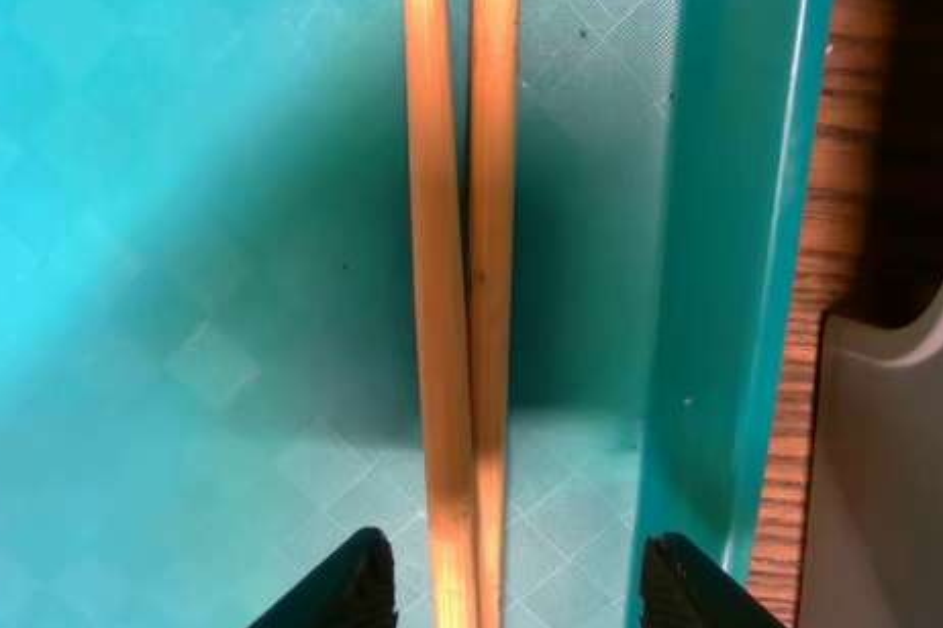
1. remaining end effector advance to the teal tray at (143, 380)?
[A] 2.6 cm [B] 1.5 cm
A
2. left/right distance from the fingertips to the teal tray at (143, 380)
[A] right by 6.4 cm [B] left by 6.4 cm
B
